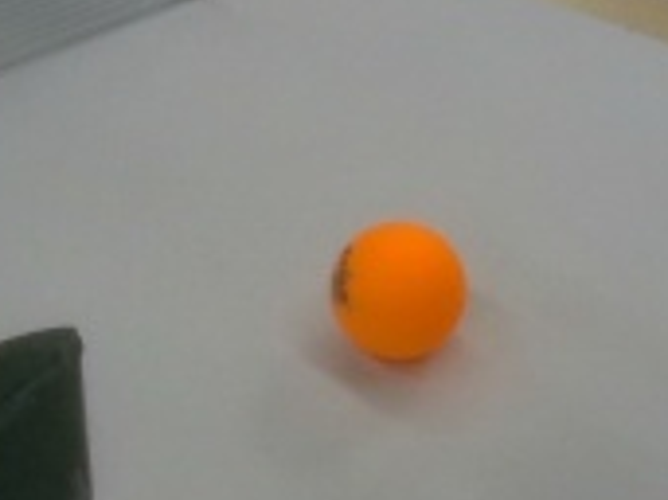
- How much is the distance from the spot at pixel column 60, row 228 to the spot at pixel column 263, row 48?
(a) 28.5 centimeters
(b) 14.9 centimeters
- b
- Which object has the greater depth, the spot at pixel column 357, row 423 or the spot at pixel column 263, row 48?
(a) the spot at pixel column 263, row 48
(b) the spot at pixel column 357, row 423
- a
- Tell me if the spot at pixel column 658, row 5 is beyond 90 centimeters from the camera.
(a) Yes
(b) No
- b
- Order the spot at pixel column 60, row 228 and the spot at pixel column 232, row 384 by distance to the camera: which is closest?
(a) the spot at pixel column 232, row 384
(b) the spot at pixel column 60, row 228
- a
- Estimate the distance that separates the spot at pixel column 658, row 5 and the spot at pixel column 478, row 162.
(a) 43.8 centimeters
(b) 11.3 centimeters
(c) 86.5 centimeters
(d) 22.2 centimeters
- d
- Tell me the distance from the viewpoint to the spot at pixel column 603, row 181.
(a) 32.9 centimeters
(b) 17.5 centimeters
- a
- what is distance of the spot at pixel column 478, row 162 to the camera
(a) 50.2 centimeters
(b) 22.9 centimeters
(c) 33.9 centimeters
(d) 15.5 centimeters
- c
